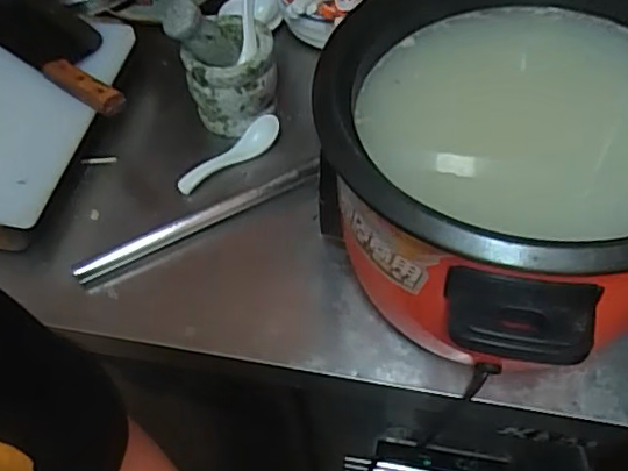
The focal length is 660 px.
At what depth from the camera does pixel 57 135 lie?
764mm

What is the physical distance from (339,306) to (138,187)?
29.2 cm

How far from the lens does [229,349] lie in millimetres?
655

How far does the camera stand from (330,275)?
708 millimetres

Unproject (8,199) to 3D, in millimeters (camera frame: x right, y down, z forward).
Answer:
(-336, -39, 717)

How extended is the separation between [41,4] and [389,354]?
0.68 meters

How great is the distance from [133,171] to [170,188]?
62mm

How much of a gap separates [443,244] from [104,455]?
248mm

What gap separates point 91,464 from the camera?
356mm

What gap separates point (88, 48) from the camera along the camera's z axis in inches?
32.75

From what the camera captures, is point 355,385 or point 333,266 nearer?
point 355,385

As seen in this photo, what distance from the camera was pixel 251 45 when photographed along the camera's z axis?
80.4 cm

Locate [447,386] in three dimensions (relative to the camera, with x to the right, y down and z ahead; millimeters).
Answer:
(125, 144, 622)

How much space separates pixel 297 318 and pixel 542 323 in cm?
29.0

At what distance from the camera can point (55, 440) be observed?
346 mm

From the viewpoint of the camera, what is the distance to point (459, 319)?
45.2 centimetres

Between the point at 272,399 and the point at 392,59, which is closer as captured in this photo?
the point at 392,59

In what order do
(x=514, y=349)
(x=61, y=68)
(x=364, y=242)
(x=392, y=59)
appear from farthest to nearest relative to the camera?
(x=61, y=68), (x=392, y=59), (x=364, y=242), (x=514, y=349)

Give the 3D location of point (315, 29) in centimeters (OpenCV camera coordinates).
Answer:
(0.0, -25.2, 85.4)

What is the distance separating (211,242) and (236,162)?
0.11 metres

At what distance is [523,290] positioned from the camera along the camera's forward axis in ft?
1.49

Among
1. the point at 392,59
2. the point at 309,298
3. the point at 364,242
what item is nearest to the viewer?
the point at 364,242

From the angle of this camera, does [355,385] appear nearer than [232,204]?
Yes
